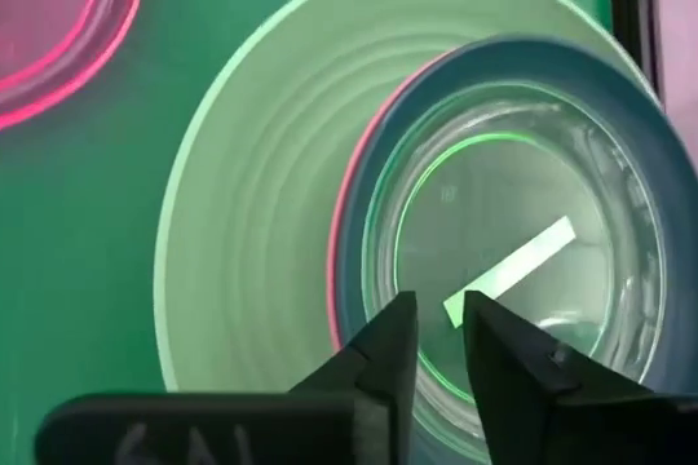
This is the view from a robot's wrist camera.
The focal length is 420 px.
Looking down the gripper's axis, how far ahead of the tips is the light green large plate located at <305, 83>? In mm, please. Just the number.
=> 68
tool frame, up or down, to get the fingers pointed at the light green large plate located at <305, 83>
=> up
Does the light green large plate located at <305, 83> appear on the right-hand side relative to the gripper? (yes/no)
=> No.
